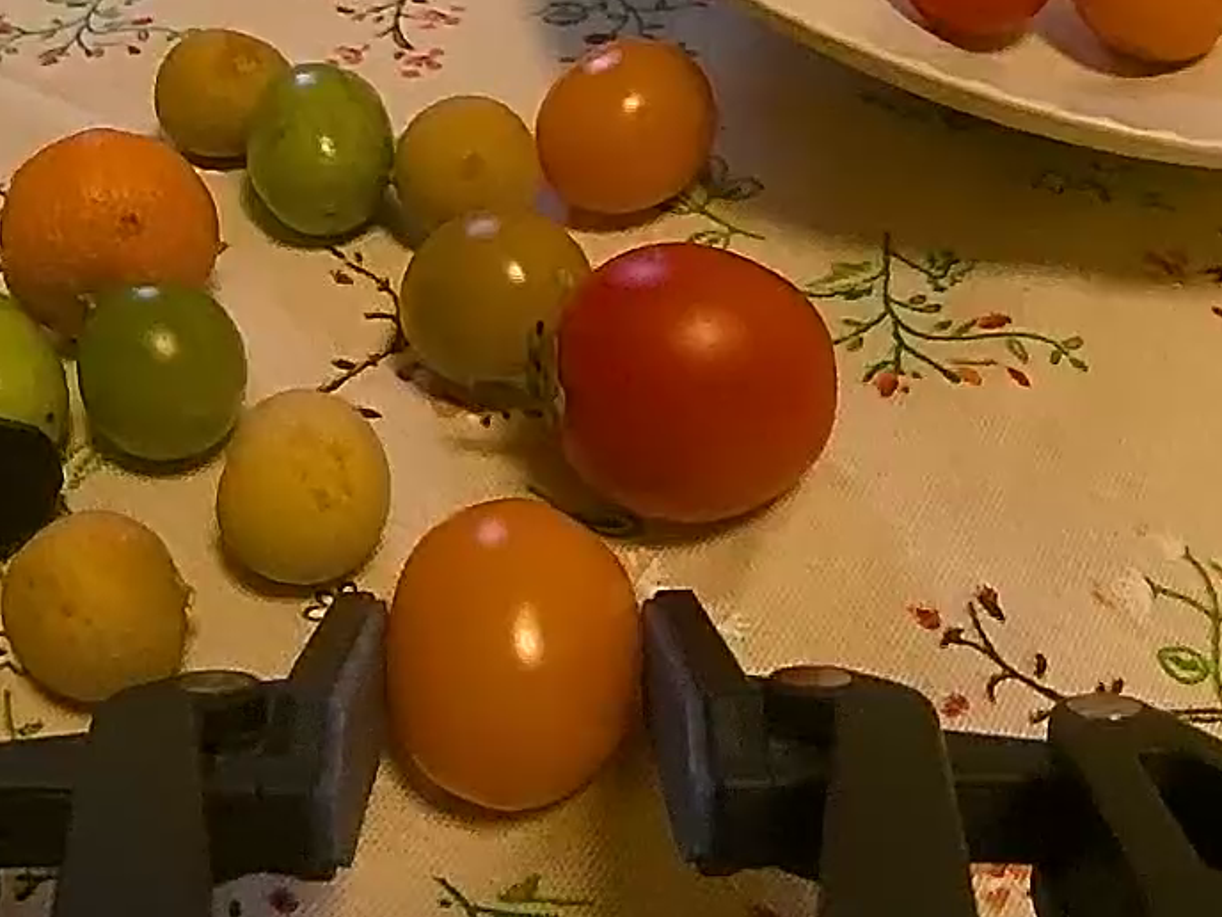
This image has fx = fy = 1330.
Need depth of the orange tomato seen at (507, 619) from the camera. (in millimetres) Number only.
134
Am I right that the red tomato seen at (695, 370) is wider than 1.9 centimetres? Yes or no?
yes
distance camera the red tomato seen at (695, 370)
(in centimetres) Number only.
17.1
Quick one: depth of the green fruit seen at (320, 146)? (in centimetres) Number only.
22.8
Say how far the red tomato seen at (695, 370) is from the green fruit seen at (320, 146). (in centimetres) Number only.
8.9
